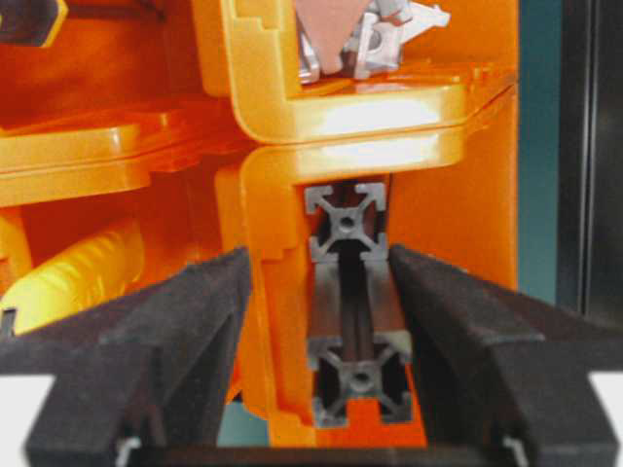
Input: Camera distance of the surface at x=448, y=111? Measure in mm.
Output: roughly 158 millimetres
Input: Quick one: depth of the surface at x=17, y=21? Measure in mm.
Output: roughly 180 millimetres
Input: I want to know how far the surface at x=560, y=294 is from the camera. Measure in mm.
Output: roughly 300 millimetres
